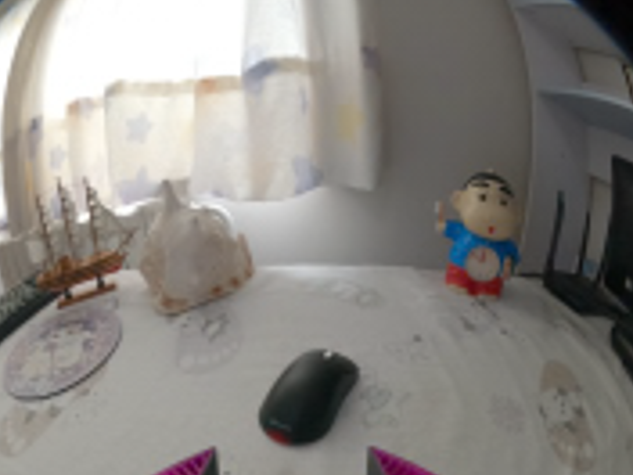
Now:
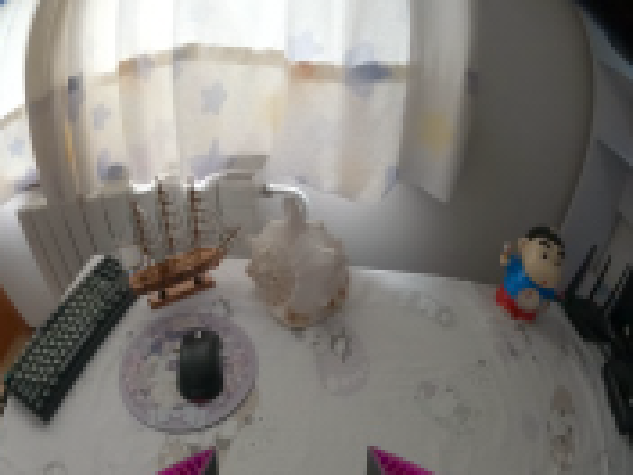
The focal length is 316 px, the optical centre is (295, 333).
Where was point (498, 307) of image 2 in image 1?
[447, 286]
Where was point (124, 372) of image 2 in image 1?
[13, 352]
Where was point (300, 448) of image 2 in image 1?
[121, 424]
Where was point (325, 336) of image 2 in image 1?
[199, 319]
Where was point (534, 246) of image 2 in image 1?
[469, 193]
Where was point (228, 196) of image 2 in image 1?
[153, 218]
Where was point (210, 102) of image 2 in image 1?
[135, 132]
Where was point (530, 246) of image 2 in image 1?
[466, 196]
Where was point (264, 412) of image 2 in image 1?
[102, 386]
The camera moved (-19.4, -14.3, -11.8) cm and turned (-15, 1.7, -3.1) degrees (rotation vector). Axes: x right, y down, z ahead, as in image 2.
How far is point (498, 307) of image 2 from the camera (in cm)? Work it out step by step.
Match in image 1: (447, 286)
Lens distortion: too large to triangulate
Depth by eye ≈ 61.1 cm
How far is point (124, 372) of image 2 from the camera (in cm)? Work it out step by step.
Match in image 1: (13, 352)
Lens distortion: too large to triangulate
Depth by eye ≈ 44.3 cm
